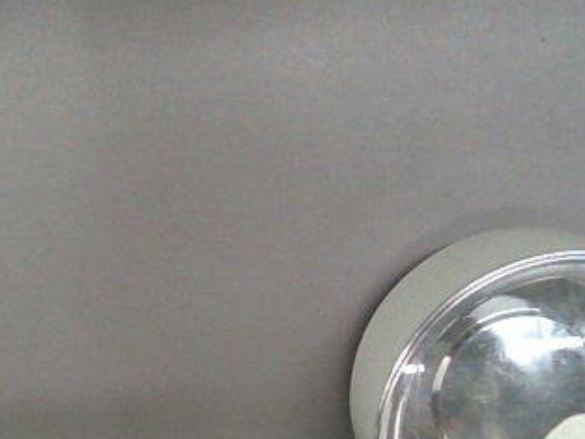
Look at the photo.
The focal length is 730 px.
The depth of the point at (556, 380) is 52.3 cm.
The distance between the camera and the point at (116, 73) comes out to 54.6 cm.
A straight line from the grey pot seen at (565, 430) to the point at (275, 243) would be 24.6 cm long.
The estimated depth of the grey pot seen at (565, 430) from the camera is 40.6 cm.
